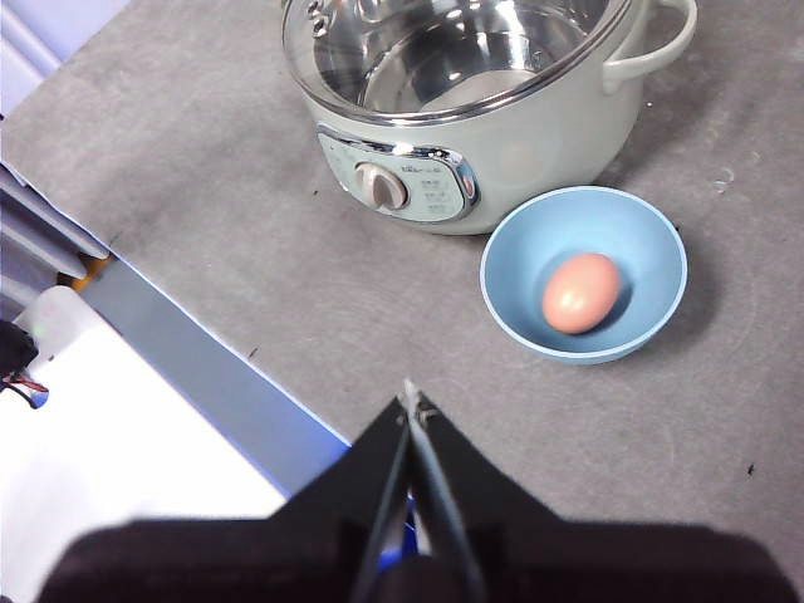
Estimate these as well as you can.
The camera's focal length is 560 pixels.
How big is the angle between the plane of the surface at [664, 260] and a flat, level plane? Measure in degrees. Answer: 70
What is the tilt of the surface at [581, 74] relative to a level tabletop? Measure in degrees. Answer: 82
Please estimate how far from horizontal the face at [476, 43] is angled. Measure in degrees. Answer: 72
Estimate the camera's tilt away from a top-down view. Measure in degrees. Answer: 32
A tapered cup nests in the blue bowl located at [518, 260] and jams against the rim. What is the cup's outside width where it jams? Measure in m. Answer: 0.112
